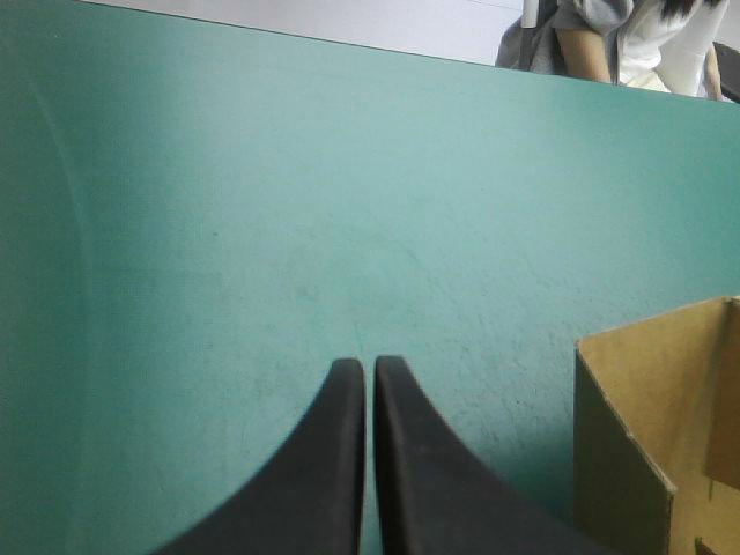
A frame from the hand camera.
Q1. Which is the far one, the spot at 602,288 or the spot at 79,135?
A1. the spot at 602,288

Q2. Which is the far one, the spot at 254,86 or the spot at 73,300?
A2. the spot at 254,86

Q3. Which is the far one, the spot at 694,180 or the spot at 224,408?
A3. the spot at 694,180

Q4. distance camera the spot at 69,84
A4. around 43.5 cm

